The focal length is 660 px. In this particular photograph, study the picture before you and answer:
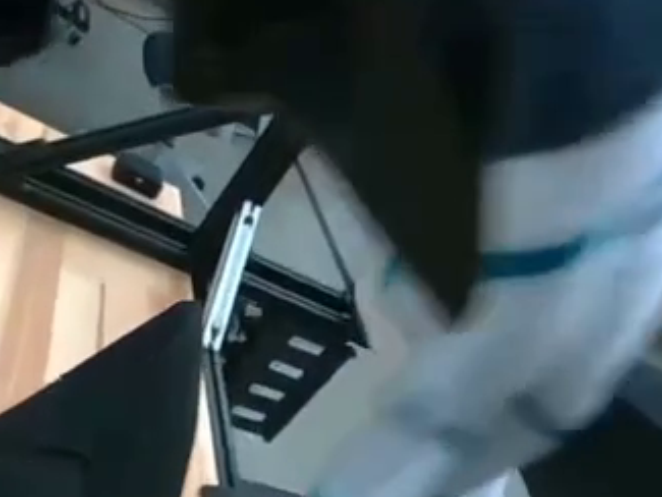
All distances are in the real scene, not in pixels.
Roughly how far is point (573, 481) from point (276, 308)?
27.58 inches

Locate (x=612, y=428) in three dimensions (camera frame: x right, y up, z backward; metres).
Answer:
(0.031, -0.020, -0.076)

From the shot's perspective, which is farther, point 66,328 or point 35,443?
point 66,328

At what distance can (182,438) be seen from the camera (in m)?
0.09

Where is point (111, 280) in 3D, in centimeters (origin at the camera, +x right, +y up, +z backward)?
(-21.1, -3.0, -62.0)

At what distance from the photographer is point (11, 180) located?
0.62 m

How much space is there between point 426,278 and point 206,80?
0.185 ft

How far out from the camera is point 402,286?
0.266ft

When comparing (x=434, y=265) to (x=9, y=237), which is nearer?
(x=434, y=265)

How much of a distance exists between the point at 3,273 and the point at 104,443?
530 mm

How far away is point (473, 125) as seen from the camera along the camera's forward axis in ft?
0.24

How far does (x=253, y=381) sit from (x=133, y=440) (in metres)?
0.77

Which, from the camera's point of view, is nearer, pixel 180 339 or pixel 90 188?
pixel 180 339

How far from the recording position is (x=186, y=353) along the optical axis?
0.09 metres

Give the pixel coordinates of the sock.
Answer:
[530,312]

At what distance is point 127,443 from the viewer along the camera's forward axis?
6.9cm

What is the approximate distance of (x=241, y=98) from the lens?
11.4 centimetres

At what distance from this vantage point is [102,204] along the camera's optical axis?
26.91 inches
